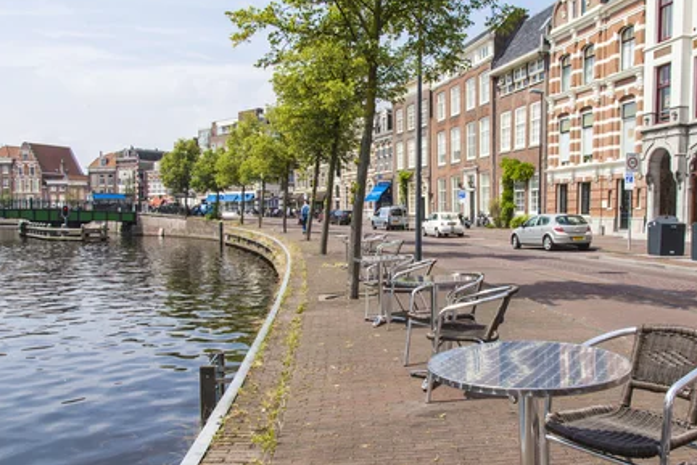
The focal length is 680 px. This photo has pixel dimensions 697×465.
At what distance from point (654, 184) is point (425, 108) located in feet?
98.9

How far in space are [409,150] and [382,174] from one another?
652 cm

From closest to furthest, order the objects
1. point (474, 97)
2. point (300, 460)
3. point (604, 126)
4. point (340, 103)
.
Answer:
point (300, 460) < point (340, 103) < point (604, 126) < point (474, 97)

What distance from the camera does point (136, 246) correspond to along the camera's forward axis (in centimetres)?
4349

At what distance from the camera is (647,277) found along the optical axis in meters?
15.1

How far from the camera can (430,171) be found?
178 ft

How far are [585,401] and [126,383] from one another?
656 cm

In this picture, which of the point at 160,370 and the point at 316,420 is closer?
the point at 316,420

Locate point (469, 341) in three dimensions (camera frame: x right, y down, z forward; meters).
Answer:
(1.18, 1.07, 6.58)

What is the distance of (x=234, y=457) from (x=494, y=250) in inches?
826

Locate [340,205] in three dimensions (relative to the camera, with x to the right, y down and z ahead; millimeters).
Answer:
(-822, -2950, 74049)

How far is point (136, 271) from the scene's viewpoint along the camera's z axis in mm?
27201

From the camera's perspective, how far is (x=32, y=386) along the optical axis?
31.5ft

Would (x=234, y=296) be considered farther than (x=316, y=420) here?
Yes

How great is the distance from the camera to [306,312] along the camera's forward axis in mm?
10725

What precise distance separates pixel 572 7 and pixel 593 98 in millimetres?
5368

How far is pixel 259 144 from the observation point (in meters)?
34.5

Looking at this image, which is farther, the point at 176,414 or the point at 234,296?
the point at 234,296

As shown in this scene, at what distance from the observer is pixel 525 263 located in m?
19.1

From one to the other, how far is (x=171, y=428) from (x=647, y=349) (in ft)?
18.4

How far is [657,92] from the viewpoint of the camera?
92.5 ft

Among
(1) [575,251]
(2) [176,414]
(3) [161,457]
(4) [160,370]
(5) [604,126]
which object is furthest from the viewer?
(5) [604,126]

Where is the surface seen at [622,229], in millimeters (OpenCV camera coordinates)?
(12620, -151, 30804)
